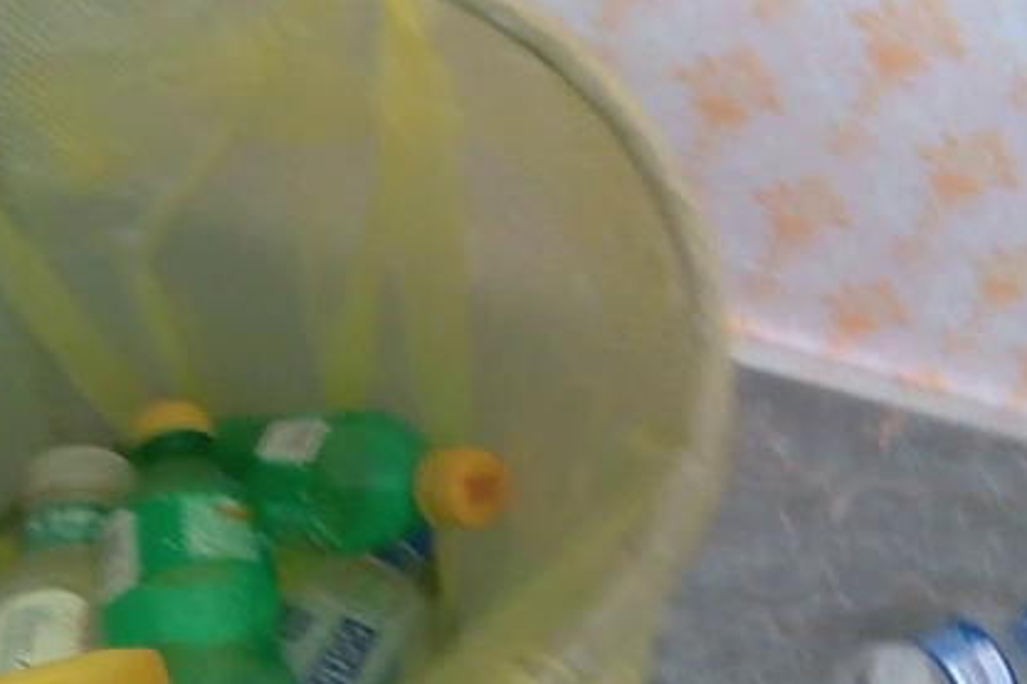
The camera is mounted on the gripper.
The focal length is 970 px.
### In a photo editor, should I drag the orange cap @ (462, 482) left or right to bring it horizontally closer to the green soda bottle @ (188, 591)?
left

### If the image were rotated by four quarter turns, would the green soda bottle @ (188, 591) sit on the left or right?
left

